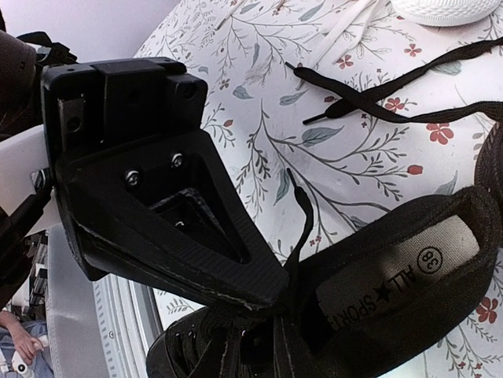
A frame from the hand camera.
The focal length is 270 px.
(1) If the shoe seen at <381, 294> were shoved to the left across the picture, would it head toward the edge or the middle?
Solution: the middle
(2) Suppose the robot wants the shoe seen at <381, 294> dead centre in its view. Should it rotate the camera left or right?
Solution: right
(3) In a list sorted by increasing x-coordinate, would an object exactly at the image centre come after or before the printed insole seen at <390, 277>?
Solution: before
